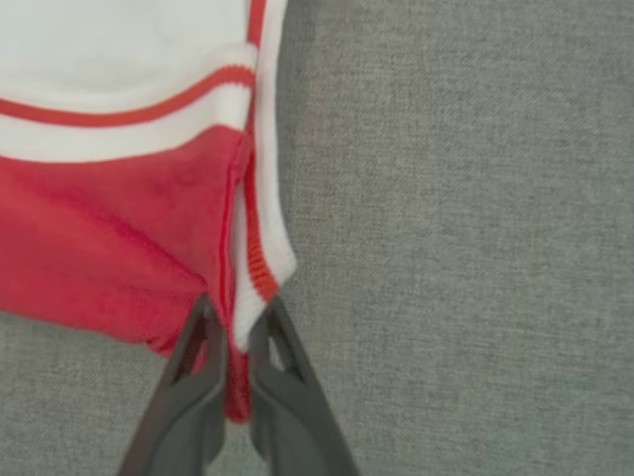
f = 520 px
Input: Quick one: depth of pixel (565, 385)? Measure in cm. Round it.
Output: 15 centimeters.
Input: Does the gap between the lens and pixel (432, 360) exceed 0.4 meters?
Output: No.
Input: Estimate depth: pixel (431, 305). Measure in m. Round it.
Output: 0.15 meters.
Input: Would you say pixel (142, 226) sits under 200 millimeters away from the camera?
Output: Yes.
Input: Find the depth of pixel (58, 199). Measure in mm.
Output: 138 millimeters.
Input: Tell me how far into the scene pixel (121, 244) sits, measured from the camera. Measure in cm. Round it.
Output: 14 centimeters.
